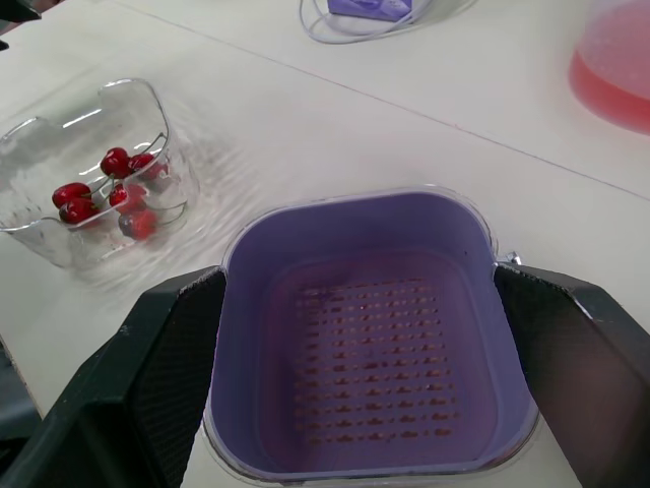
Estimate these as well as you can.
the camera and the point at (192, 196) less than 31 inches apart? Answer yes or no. Yes.
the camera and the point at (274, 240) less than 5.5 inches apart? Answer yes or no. No.
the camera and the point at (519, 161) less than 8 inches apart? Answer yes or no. No.
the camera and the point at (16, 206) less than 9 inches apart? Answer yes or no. No.
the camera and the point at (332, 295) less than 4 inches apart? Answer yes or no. No.
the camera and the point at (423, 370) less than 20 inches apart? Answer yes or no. Yes.
